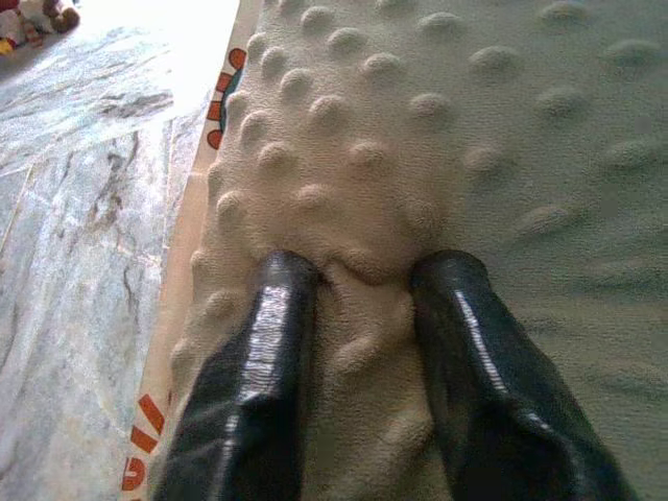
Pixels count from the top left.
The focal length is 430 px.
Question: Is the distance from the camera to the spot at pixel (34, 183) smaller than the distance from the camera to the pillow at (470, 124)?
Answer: no

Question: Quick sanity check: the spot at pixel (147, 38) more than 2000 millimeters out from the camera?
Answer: no

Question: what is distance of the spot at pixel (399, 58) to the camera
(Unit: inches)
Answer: Depth: 4.2 inches.

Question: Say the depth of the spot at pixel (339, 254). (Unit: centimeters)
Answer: 9.6 centimeters or so.

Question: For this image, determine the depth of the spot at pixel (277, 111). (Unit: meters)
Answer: Depth: 0.118 meters.

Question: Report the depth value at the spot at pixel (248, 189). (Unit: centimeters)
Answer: It's roughly 11.2 centimeters from the lens.

